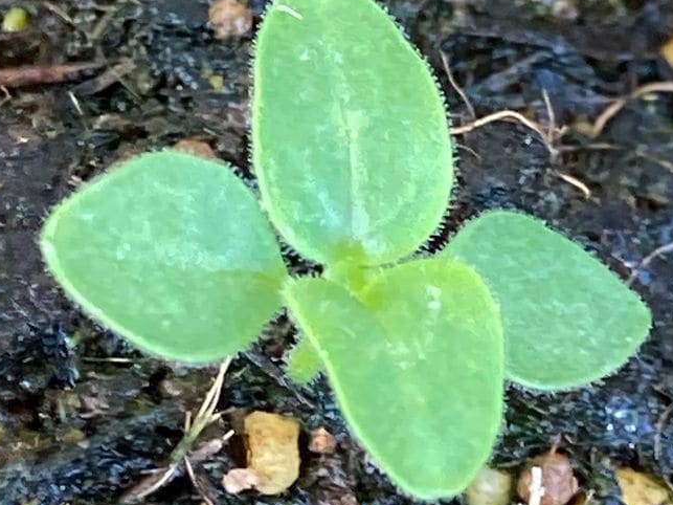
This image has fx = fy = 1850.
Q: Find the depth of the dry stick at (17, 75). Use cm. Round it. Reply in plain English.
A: Approximately 6 cm.
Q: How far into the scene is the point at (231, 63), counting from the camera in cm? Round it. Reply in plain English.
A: I'd estimate 6 cm.
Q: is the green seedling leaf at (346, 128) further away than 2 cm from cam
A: yes
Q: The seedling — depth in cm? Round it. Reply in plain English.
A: Approximately 6 cm.
